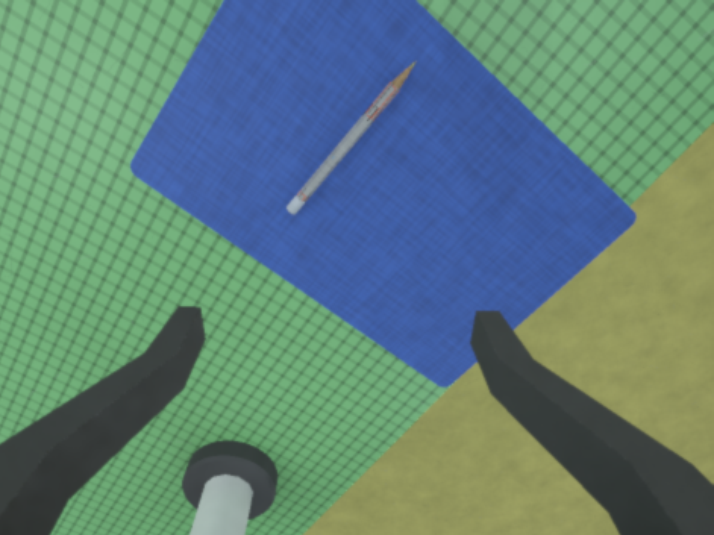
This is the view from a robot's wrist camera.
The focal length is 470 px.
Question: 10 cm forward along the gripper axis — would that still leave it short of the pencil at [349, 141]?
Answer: yes

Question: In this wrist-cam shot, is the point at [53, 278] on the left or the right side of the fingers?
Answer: left

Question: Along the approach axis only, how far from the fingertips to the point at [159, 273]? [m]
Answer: 0.198 m

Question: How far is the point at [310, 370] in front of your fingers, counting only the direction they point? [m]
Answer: 0.194 m

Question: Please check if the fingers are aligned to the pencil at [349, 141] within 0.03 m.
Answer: yes

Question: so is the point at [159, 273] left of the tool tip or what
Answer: yes

